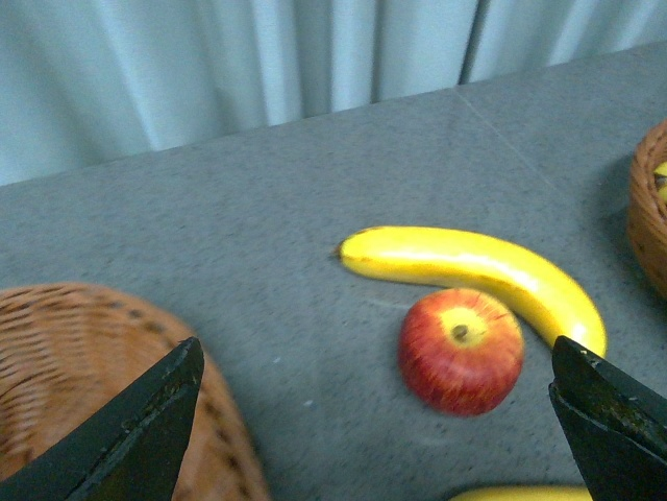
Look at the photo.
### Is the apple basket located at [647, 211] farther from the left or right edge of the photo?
Left

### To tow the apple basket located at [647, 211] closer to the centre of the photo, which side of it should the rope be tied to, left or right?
Left

